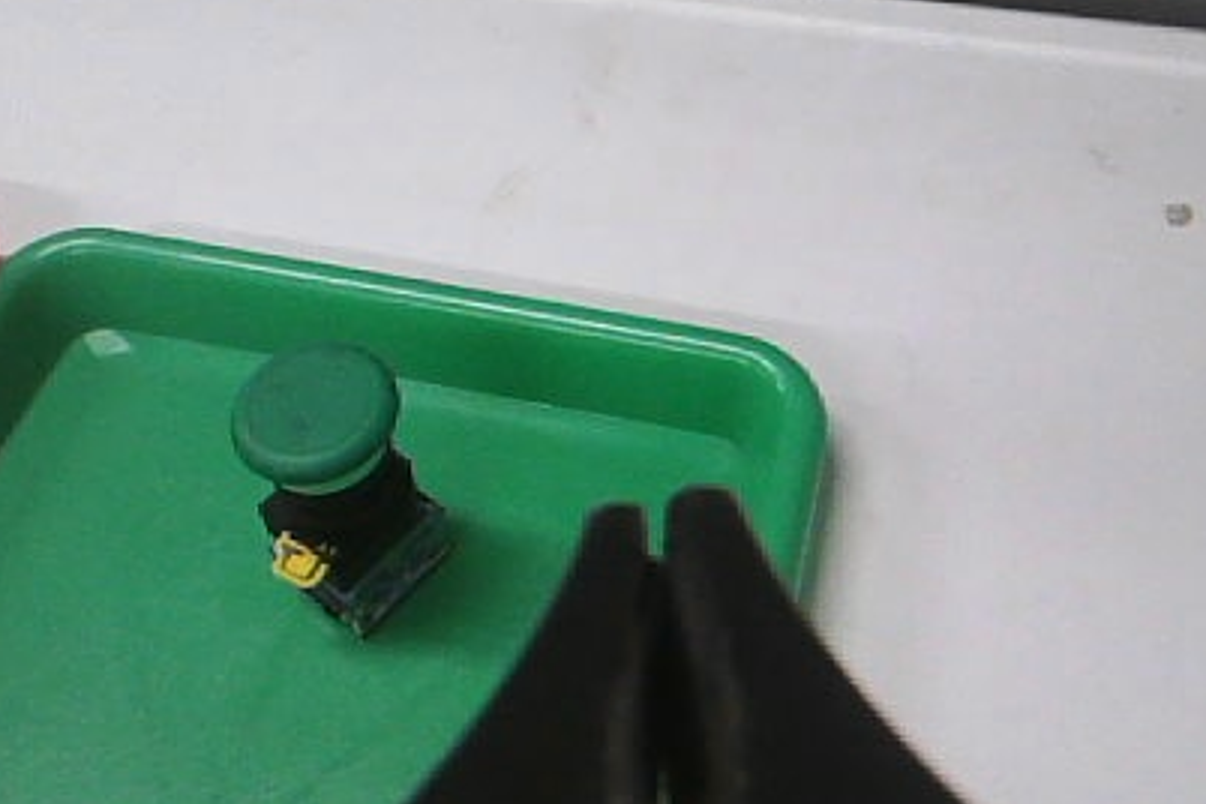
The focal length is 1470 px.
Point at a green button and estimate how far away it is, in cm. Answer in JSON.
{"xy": [313, 415], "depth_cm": 33.9}
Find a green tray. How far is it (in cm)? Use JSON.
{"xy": [88, 736], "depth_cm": 36.9}
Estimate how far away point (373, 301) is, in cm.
43.2
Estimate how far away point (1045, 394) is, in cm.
43.3
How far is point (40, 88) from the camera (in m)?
0.538
